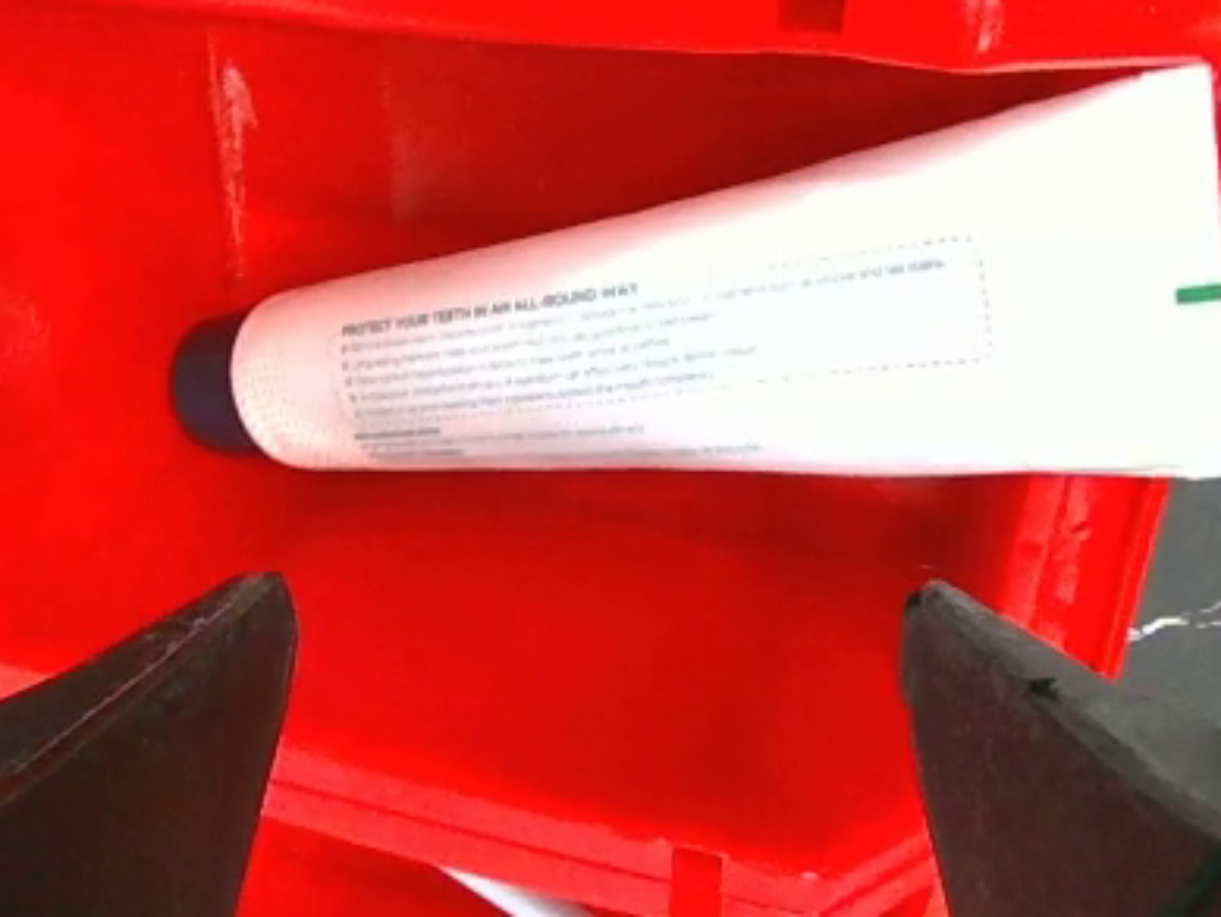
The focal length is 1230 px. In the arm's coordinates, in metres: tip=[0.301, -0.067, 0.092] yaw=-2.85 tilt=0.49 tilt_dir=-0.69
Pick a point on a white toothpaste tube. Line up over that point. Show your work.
White toothpaste tube: pixel (990, 296)
Spot straight below the gripper: (728, 370)
Error right in the picture ≈ 0.041 m
Error up in the picture ≈ 0.036 m
Picture right, in the arm's axes = (cos(yaw), sin(yaw)) = (cos(-2.85), sin(-2.85)) = (-0.958, -0.287)
Picture up, in the arm's axes = (-sin(yaw), cos(yaw)) = (0.287, -0.958)
Move = error right × picture right + error up × picture up = 0.041 × (-0.958, -0.287) + 0.036 × (0.287, -0.958) = (-0.029, -0.046) m
Goal = tip + move = (0.301, -0.067) + (-0.029, -0.046) = (0.272, -0.113) m
Distance to move = √((-0.029)² + (-0.046)²) = 0.054 m
Lined up before the move (within 0.02 m)? 0.054 ≥ 0.02, so no
